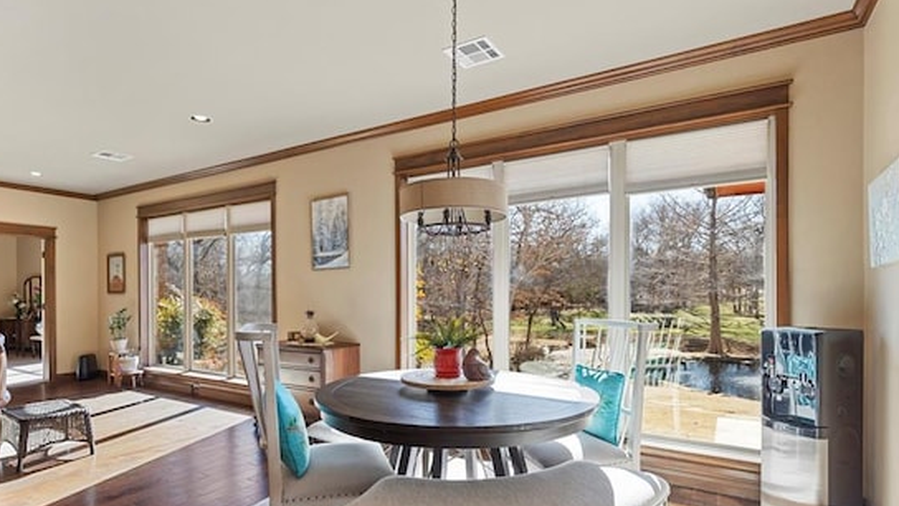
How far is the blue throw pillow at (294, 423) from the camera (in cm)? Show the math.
Edges: (289, 388), (296, 477)
True span: about 34.9 cm
Span in the image = sqrt((296 - 289)^2 + (477 - 388)^2) = 89 px
Focal length: about 510 px
Depth = focal length * true span / span in the image = 510 * 34.9 / 89 = 200.0 cm
